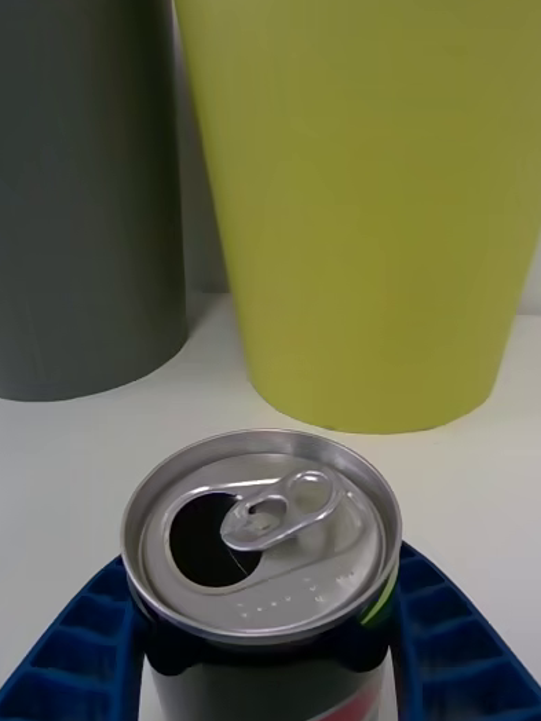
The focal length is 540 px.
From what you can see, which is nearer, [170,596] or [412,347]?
[170,596]

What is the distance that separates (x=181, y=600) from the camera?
0.316 ft

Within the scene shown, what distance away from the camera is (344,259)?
23.5cm

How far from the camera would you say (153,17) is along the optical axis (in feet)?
0.876

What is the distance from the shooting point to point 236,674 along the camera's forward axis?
0.296ft

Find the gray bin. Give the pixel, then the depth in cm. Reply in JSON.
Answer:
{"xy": [55, 175], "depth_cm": 26.4}

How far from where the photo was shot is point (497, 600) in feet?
0.638

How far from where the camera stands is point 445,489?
0.813 ft

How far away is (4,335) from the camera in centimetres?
30.6

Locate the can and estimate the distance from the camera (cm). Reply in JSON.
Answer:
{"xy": [263, 588], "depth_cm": 9.7}

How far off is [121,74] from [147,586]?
0.246 meters

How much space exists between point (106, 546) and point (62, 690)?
14.7 centimetres

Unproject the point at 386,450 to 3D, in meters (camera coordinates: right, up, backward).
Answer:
(0.059, -0.046, -0.275)

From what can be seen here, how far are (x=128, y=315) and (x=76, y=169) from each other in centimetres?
8.9

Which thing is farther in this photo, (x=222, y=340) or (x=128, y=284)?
(x=222, y=340)

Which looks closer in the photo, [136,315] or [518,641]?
[518,641]

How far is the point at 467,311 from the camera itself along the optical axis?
0.254 m

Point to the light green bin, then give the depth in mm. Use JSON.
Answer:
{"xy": [379, 175], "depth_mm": 211}

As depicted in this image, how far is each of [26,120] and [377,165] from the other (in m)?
0.160

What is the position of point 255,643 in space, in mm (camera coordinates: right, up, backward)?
(-2, -47, -87)
